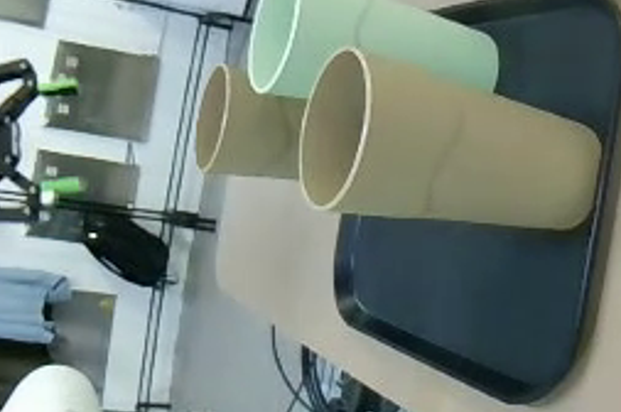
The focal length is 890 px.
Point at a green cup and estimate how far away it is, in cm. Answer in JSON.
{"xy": [315, 13], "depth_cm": 52.7}
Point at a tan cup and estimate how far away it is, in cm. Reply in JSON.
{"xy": [401, 141], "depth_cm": 42.5}
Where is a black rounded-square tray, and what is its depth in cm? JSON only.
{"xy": [489, 305], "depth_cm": 59.2}
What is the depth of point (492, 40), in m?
0.62
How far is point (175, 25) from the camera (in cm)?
406.9
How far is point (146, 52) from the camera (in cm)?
402.6
